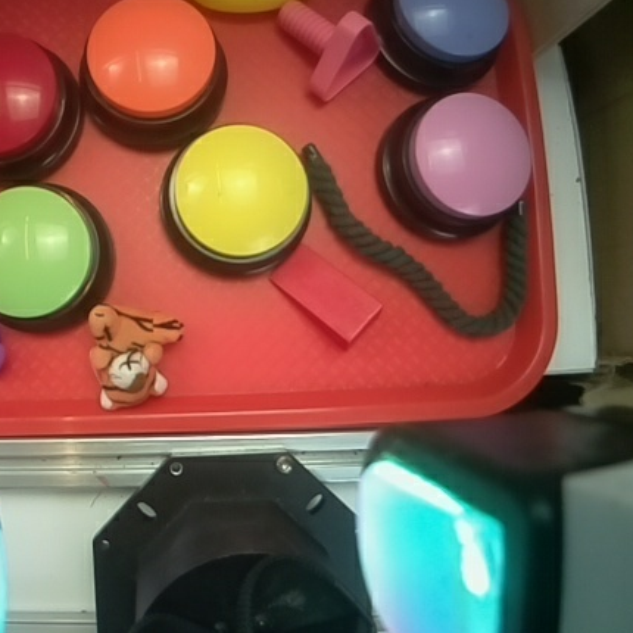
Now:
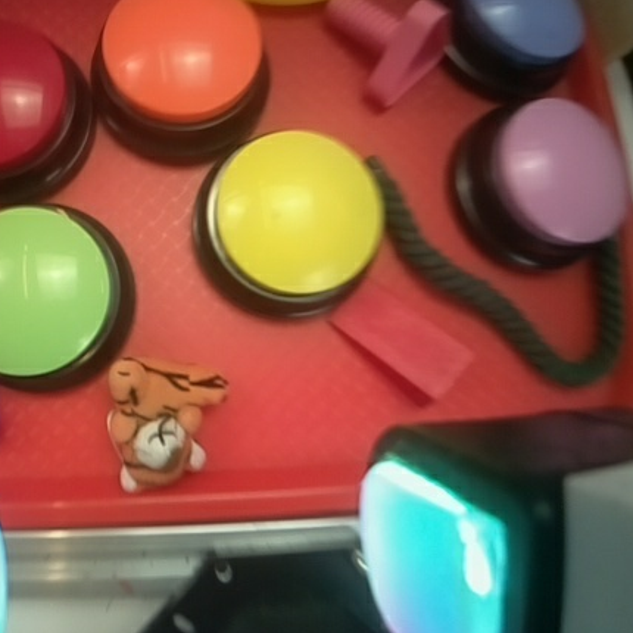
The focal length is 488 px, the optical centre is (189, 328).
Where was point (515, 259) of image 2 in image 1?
[430, 230]
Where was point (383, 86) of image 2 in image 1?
[321, 84]
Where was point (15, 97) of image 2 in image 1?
[18, 96]
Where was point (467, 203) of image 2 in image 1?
[389, 183]
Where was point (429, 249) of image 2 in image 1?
[354, 221]
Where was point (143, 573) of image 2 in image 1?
[118, 473]
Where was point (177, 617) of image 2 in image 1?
[142, 504]
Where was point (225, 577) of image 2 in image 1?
[177, 472]
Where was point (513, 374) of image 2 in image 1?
[424, 325]
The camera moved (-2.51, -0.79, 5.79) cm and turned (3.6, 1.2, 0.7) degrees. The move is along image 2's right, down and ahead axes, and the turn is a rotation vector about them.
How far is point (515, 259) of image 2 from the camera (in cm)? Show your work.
In image 1: (430, 230)
Lens distortion: too large to triangulate
Depth ≈ 22.9 cm
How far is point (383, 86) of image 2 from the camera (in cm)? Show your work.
In image 1: (321, 84)
Lens distortion: too large to triangulate
Depth ≈ 23.1 cm
